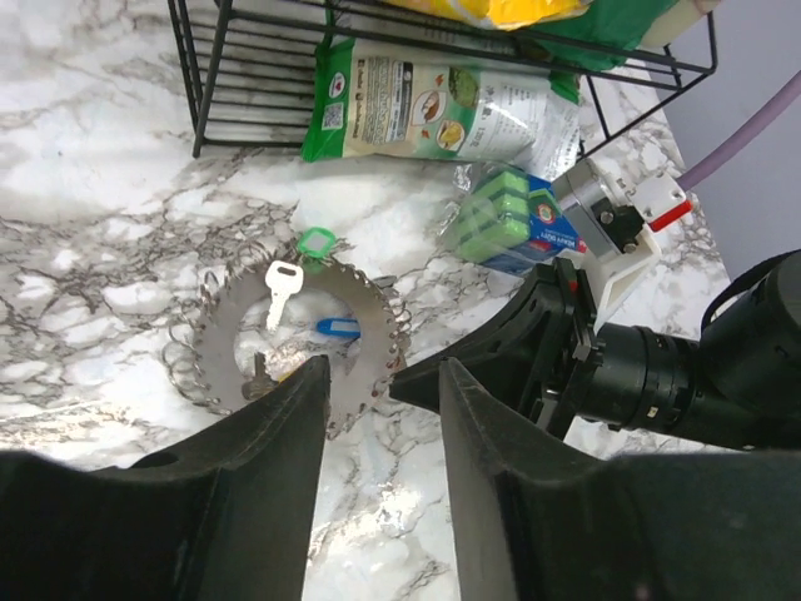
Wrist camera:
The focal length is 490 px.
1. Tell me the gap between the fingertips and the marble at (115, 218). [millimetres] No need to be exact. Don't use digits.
Two hundred seventy-four millimetres.
